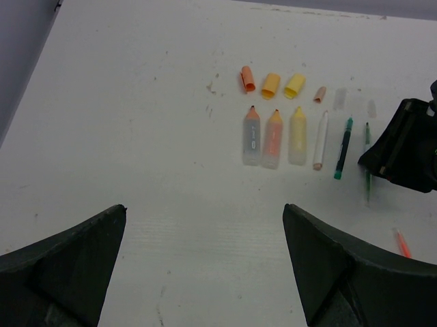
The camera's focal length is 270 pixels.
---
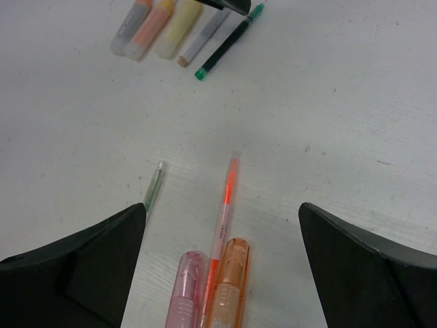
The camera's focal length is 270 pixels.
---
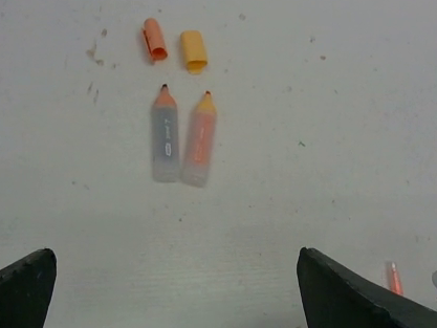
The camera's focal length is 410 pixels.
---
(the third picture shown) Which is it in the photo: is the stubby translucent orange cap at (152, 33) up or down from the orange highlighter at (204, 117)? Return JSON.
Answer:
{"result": "up"}
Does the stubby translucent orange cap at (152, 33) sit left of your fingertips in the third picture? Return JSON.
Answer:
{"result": true}
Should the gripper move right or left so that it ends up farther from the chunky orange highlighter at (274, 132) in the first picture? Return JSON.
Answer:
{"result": "left"}
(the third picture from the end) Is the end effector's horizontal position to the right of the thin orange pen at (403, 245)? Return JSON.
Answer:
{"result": false}
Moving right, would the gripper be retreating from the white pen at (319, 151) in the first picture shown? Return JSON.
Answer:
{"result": false}
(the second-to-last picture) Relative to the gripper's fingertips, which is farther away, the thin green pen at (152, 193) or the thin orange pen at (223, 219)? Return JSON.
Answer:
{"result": "thin green pen"}
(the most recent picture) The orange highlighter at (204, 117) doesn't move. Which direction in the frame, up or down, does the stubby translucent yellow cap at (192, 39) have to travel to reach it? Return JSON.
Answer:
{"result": "down"}
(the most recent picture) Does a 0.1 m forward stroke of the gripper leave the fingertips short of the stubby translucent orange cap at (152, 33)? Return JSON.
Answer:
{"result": true}
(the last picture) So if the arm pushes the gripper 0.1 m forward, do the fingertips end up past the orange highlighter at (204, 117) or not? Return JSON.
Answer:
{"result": false}
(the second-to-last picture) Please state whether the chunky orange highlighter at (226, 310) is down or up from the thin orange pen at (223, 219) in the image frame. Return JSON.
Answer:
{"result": "down"}
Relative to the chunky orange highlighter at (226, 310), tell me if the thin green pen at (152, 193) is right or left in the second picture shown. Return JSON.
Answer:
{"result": "left"}
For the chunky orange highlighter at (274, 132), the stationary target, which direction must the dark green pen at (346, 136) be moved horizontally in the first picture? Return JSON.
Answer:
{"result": "left"}
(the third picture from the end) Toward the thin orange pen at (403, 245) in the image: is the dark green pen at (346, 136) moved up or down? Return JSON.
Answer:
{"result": "down"}
